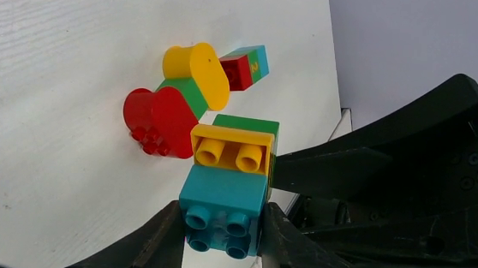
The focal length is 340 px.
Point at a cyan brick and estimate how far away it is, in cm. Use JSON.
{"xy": [221, 200], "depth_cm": 12.7}
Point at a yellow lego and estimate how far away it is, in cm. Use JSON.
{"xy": [196, 62], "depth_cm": 27.1}
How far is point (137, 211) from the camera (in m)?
0.27
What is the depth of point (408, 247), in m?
0.14
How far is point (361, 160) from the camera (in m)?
0.18
